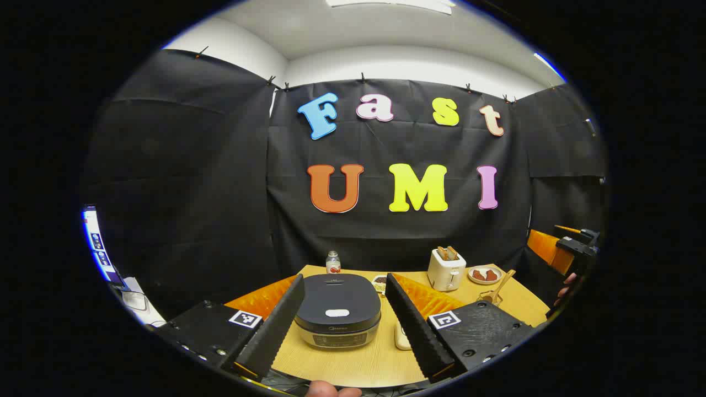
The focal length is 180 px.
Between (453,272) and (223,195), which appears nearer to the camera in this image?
(453,272)

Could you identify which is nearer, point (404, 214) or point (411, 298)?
point (411, 298)

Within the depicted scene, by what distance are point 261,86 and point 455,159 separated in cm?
131.8

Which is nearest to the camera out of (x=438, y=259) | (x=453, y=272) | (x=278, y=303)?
(x=278, y=303)

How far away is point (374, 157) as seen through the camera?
0.957 meters

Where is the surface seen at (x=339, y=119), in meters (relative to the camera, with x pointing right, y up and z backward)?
(-0.073, 0.560, -0.963)

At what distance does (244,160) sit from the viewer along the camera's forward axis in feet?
2.578

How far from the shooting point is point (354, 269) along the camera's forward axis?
94.6cm

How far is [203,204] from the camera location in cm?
56.4

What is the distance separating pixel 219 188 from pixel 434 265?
1.050 metres

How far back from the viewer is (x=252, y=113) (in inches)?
30.90

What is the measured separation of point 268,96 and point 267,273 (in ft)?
4.216

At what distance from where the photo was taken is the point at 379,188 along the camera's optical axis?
95.5cm

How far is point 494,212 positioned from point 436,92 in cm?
94.7

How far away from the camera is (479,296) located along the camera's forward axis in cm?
47.3

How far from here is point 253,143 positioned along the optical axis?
0.834 m

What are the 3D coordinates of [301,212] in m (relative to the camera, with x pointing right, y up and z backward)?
(-0.283, -0.077, -0.978)
